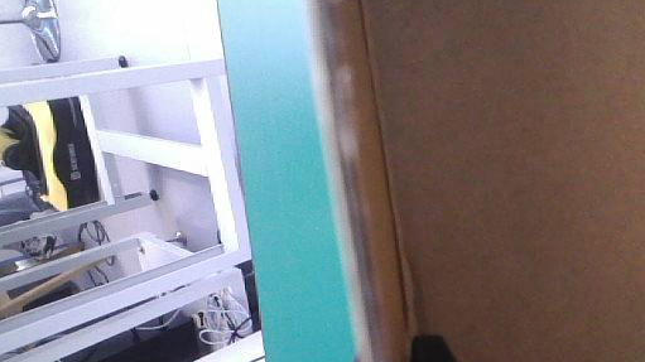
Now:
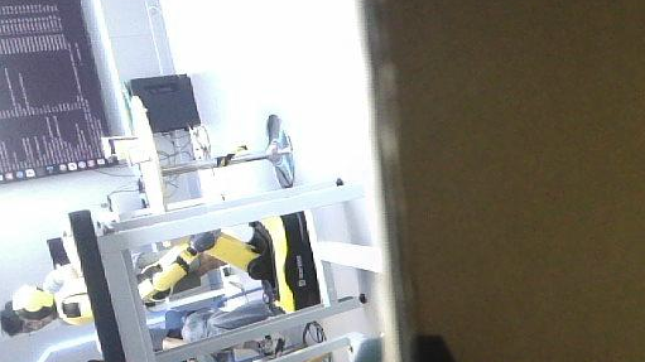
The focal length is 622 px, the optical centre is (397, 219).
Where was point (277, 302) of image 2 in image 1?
[44, 196]
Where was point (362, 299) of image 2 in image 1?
[154, 196]
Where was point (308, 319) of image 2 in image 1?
[87, 218]
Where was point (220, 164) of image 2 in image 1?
out of view
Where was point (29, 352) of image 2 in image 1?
out of view
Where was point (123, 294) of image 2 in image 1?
out of view
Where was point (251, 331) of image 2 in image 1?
[13, 231]
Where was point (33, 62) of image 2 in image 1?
out of view
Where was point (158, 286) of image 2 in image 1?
out of view
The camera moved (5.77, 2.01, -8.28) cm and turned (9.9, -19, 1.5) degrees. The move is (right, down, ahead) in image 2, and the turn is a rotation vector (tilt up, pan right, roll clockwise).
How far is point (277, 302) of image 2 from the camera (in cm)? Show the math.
Same point in image 1: (44, 196)
Lens distortion: small
Corrected for the turn = (44, 196) rotated by (-9.9, 19, -1.5) degrees = (280, 307)
Shift in y = 307 - 302 = 5 px, too small to triangulate
Estimated depth ≈ 356.9 cm
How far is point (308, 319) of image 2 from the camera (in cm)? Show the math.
Same point in image 1: (87, 218)
Lens distortion: small
Corrected for the turn = (87, 218) rotated by (-9.9, 19, -1.5) degrees = (314, 327)
Shift in y = 327 - 319 = 8 px, too small to triangulate
Estimated depth ≈ 308.0 cm
